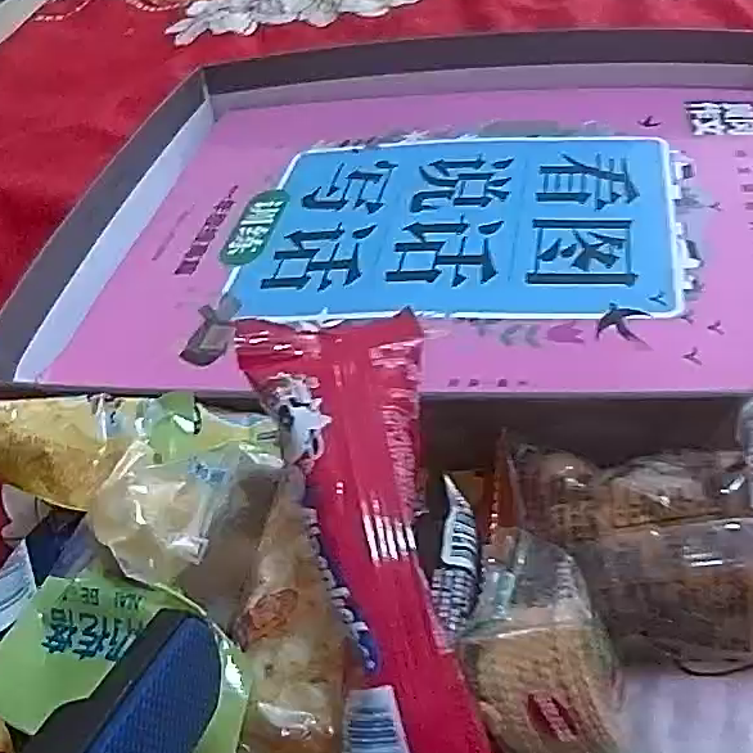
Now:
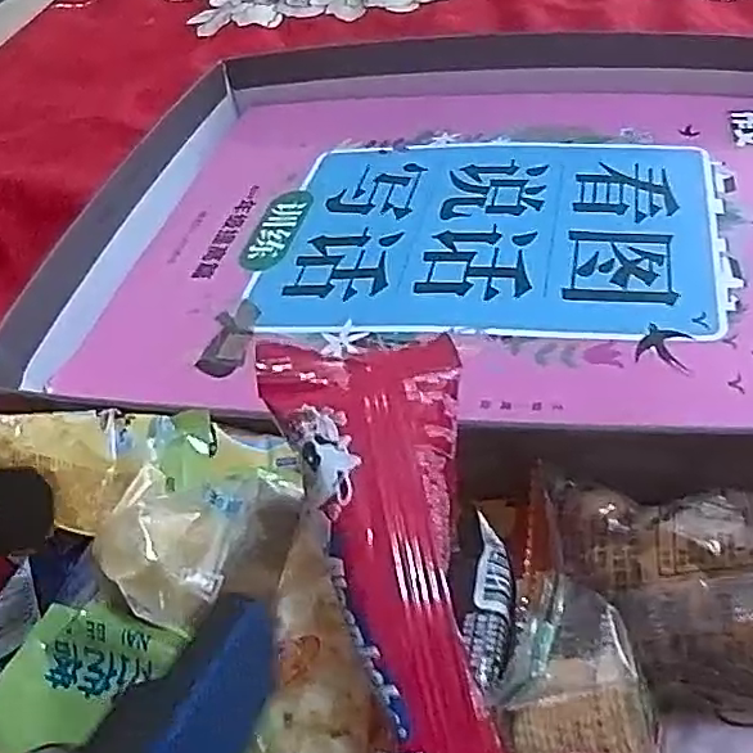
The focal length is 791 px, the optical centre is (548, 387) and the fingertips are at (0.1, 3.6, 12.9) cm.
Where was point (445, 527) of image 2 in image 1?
[410, 480]
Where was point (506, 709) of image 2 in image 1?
[468, 644]
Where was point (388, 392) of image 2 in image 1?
[356, 361]
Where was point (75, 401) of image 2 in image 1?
[67, 388]
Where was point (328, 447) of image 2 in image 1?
[301, 408]
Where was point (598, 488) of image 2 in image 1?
[557, 452]
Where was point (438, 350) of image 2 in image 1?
[402, 322]
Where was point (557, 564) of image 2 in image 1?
[519, 522]
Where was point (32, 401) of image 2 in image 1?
[26, 390]
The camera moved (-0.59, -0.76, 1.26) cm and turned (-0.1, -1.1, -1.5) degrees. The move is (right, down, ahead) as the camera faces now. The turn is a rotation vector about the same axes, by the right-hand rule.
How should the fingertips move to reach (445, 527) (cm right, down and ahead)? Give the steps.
Same point in image 1: (410, 480)
Lens distortion: small
With the camera's turn undone = (410, 480) rotated by (0.1, 1.1, 1.5) degrees = (423, 475)
Disparity in y = 475 − 527 = -52 px
Pixels from centre = 475 − 387 = 88 px
Depth = (focal length × move down − pixels from centre × move ahead) ÷ disparity = (791 × (-0.76) − 88 × 1.26) ÷ (-52) = (-601.16 − 110.88) ÷ (-52) = -712.04 ÷ (-52) = 13.7 cm
Right of the camera = (x − centre x) × depth ÷ focal length = (445 − 548) × 13.7 ÷ 791 = -1.8 cm
Down from the camera = (y − centre y) × depth ÷ focal length = (527 − 387) × 13.7 ÷ 791 = 2.4 cm
From the fingertips = (right, down, depth) − fingertips = (-1.8, 2.4, 13.7) − (0.1, 3.6, 12.9) = (-1.9, -1.2, 0.8) cm
If I closed now, would that point be between the fingertips? maybe
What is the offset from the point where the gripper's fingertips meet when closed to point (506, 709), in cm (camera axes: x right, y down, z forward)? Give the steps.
Same point in image 1: (468, 644)
Lens distortion: too large to triangulate
Depth ≈ 12.9 cm
Right of the camera ≈ -0.7 cm
Down from the camera ≈ 5.6 cm
From the fingertips = (right, down, depth) − fingertips = (-0.7, 5.6, 12.9) − (0.1, 3.6, 12.9) = (-0.8, 2.0, 0.0) cm
If I closed now, would that point be between the fingertips? no
